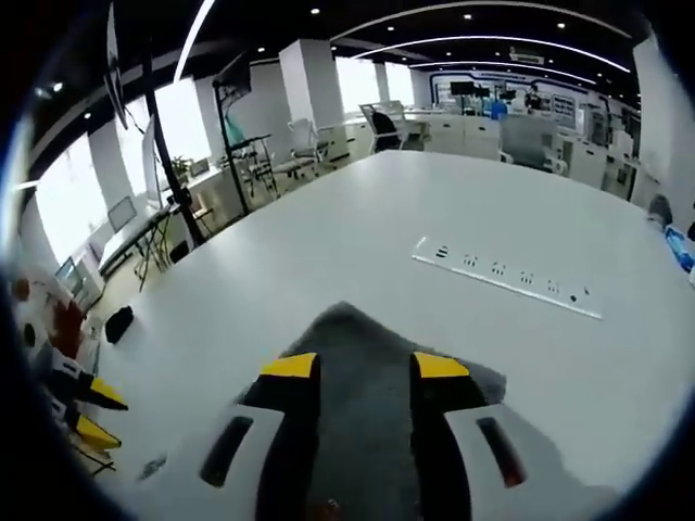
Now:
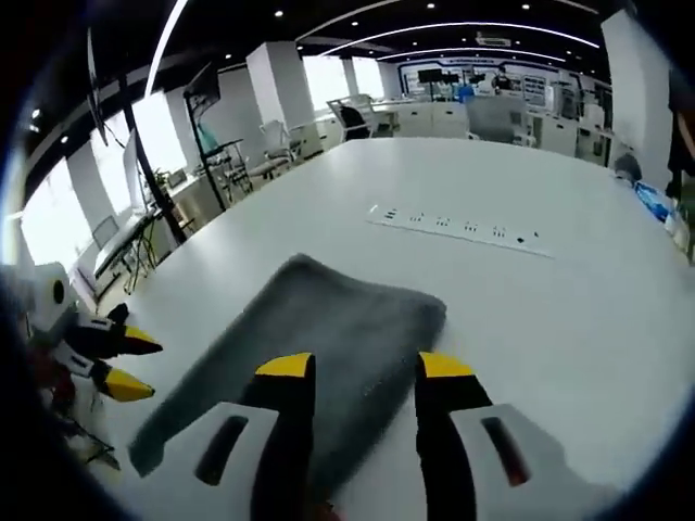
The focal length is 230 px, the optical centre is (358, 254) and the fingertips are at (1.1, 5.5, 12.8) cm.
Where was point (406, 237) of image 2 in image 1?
[454, 281]
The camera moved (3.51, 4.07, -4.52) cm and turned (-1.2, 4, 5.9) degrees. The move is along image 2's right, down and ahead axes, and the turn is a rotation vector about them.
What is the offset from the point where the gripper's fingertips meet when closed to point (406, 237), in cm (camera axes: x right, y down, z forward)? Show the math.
Same point in image 1: (454, 281)
Lens distortion: too large to triangulate
Estimated depth ≈ 30.1 cm
Right of the camera = (x − centre x) × depth / focal length = (406 − 358) × 30.1 / 230 = 6.3 cm
Down from the camera = (y − centre y) × depth / focal length = (237 − 254) × 30.1 / 230 = -2.2 cm
From the fingertips = (right, down, depth) − fingertips = (6.3, -2.2, 30.1) − (1.1, 5.5, 12.8) = (5.2, -7.7, 17.3) cm
Between the fingers? no
